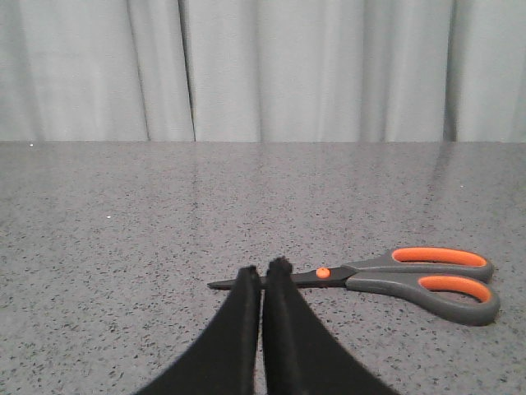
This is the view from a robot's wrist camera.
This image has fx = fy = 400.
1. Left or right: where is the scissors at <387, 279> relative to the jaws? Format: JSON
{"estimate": "right"}
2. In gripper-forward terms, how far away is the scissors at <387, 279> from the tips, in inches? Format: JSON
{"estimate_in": 5.5}
